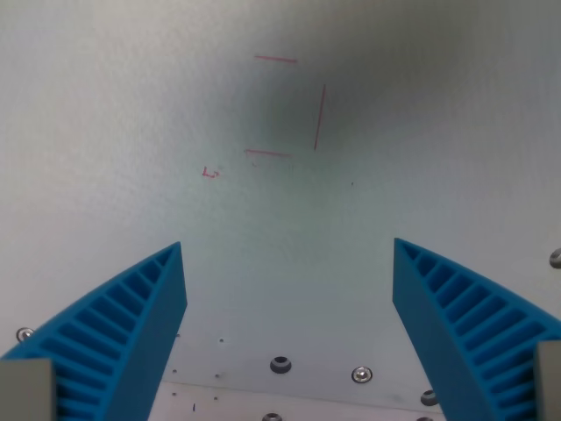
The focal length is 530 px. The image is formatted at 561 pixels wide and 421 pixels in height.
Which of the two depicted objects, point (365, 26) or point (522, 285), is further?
point (522, 285)

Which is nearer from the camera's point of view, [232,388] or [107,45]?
[107,45]

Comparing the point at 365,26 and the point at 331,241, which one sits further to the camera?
the point at 331,241

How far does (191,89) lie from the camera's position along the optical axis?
0.922 ft

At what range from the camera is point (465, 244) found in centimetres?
32.1

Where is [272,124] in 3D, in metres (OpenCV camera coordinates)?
(-0.006, -0.050, 0.289)

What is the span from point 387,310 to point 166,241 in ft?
0.477

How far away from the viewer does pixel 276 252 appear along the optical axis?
32.2cm

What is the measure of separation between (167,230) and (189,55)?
0.335 feet

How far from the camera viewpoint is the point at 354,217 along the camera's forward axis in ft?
1.027

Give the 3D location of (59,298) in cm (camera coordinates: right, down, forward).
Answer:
(-14.0, 5.2, 33.3)

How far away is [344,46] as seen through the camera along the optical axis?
272mm

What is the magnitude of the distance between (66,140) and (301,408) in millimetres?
230

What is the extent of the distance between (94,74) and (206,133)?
0.211 ft

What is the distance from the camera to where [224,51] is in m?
0.273

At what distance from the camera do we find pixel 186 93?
0.925 ft

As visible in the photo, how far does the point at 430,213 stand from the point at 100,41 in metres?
0.204

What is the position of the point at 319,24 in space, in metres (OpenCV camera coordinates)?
(0.018, -0.096, 0.268)

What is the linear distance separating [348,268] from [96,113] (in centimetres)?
17.0

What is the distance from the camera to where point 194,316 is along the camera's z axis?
0.340m

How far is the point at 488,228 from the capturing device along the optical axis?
0.317 metres
